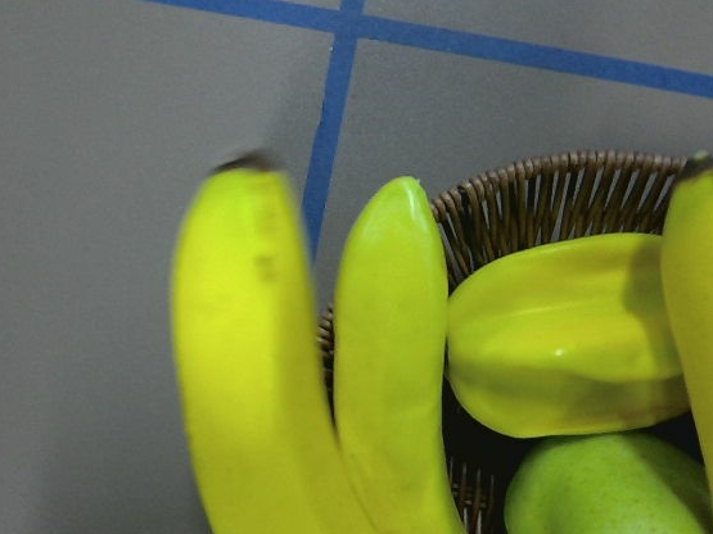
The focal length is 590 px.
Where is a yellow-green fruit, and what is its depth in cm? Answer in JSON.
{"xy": [558, 331], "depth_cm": 17.9}
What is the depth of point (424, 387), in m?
0.178
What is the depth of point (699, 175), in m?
0.160
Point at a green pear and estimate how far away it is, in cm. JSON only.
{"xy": [607, 533], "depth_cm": 16.1}
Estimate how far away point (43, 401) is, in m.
0.247
